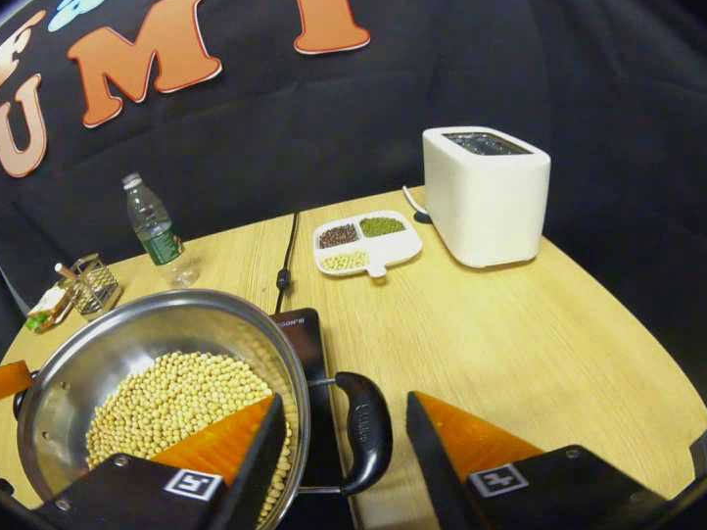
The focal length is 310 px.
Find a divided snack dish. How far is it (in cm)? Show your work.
Position in the image: (393, 248)
Opposite edges: (314, 256), (418, 235)
Apparent size = √((418 - 314)² + (256 - 235)²) = 106 px
Real size ≈ 15.5 cm
Depth = focal length · real size / apparent size = 310 · 15.5 / 106 = 45.3 cm
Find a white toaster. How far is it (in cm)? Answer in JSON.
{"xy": [484, 167], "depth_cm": 27.5}
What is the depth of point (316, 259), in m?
0.450
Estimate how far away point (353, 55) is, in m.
0.517
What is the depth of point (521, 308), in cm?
29.6
